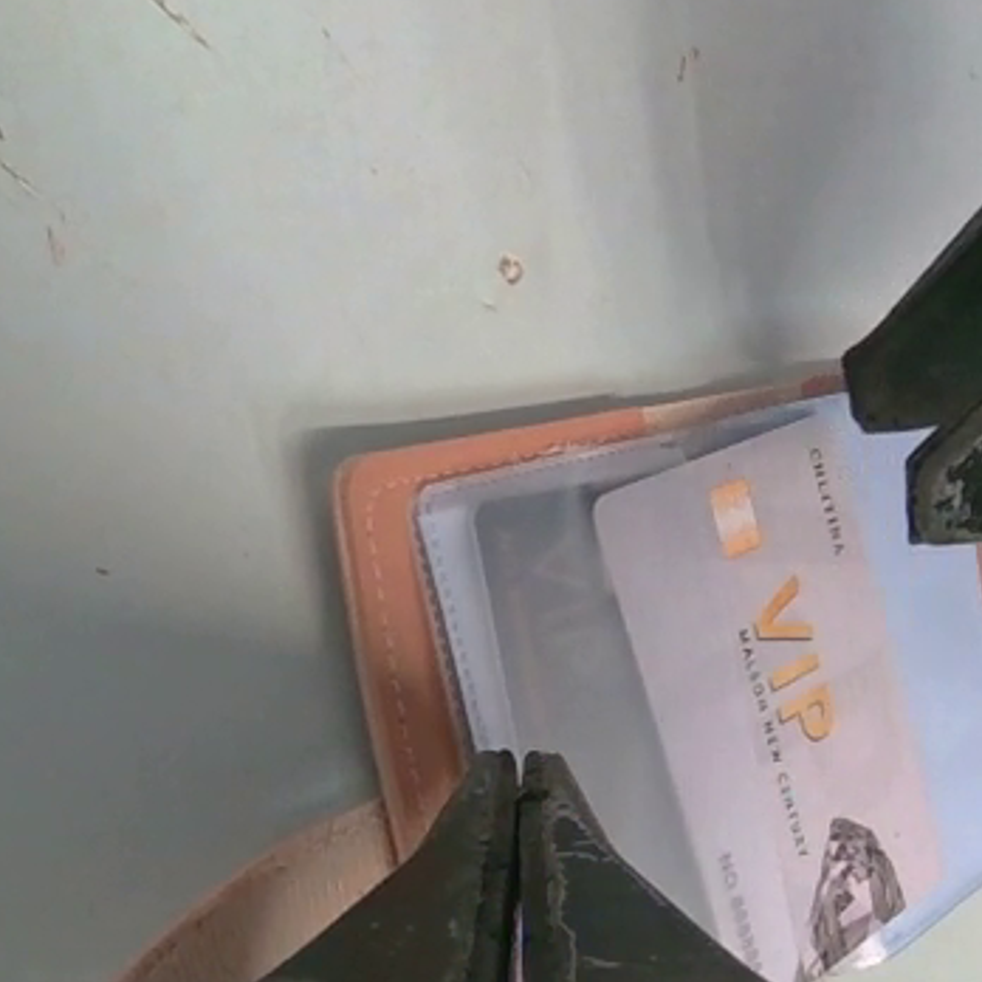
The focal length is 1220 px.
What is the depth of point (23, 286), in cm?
12.6
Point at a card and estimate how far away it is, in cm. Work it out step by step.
Location: (729, 534)
Edges: (708, 454), (859, 963)
Size in pixels = sqrt((859 - 708)^2 + (963 - 454)^2) = 531 px
Real size: about 8.8 cm
Depth = focal length * real size / size in pixels = 1220 * 8.8 / 531 = 20.2 cm
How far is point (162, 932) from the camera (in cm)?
13.4
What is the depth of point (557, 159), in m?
0.179
